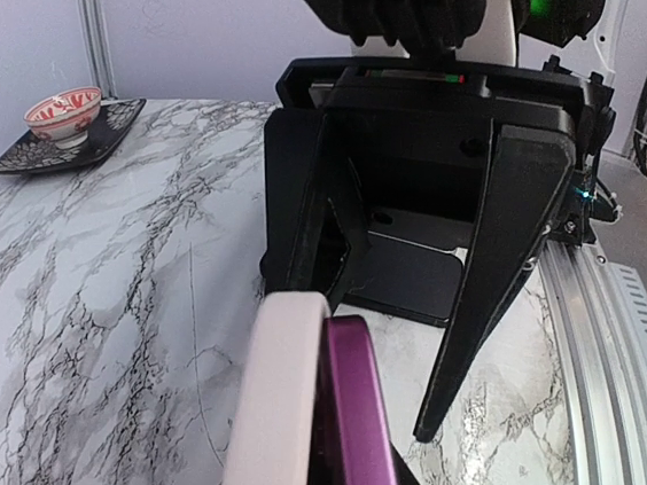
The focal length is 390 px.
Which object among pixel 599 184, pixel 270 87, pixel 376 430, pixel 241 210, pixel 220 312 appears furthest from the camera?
pixel 270 87

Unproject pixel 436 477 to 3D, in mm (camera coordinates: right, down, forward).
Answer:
(60, 123, 172)

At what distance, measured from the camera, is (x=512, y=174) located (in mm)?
83

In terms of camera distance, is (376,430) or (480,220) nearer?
(376,430)

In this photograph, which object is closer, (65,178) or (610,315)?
(610,315)

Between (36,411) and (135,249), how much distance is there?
157 millimetres

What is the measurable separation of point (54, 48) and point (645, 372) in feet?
2.971

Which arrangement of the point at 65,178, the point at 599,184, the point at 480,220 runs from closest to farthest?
the point at 480,220 < the point at 65,178 < the point at 599,184

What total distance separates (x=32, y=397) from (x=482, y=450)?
0.279 metres

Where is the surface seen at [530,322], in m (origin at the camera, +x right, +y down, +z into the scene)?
(0.153, 0.058, 0.253)

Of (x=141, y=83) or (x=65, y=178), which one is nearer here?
(x=65, y=178)

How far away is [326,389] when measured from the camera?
7.1cm

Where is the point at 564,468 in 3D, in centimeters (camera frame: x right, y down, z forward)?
(14.2, 13.0, 16.9)

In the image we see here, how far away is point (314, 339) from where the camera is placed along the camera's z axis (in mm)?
72

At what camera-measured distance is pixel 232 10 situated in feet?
1.801

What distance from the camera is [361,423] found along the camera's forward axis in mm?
64

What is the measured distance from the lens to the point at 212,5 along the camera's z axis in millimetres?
546

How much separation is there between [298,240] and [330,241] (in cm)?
3.5

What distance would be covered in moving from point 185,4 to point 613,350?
744 mm

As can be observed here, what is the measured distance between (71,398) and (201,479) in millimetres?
101

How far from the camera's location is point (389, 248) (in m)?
0.300

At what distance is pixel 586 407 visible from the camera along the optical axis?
0.200 metres

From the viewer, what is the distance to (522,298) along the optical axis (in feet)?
0.890
